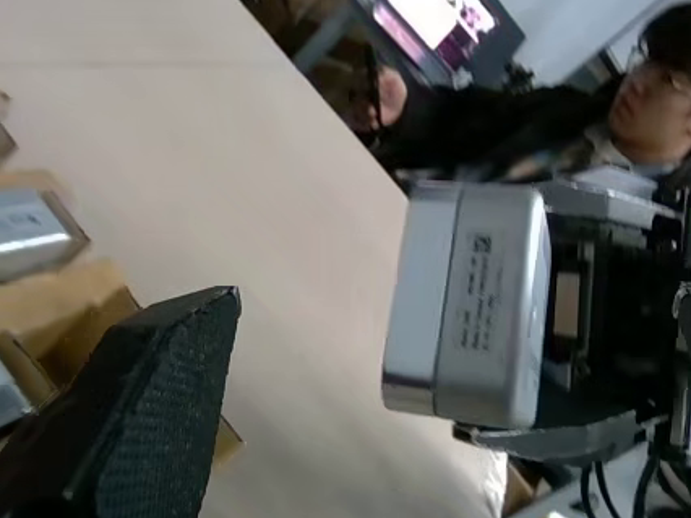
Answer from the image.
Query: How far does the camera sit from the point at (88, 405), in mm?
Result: 66 millimetres or so.
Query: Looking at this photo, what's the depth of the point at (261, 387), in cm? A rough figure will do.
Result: Estimated at 32 centimetres.
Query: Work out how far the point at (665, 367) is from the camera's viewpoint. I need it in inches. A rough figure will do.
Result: Roughly 6 inches from the viewpoint.
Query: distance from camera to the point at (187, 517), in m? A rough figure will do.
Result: The depth is 0.08 metres.
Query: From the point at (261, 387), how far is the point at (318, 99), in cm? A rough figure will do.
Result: The distance is about 43 centimetres.
